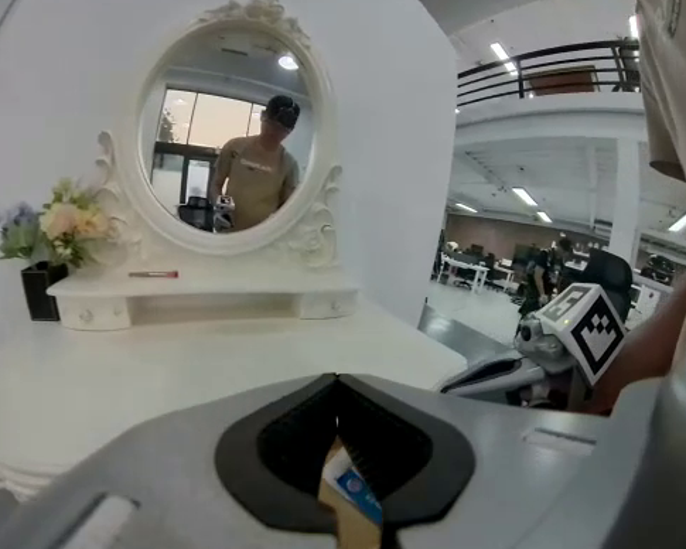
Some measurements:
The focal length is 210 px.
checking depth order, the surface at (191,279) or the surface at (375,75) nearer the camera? surface at (191,279)
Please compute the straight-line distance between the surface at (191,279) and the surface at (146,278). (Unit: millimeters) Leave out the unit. 110
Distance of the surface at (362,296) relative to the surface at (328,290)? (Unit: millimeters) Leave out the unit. 279
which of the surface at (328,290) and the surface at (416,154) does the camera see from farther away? surface at (416,154)
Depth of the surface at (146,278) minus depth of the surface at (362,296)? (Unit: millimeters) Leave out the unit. -417
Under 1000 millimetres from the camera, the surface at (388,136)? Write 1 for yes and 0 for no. 1
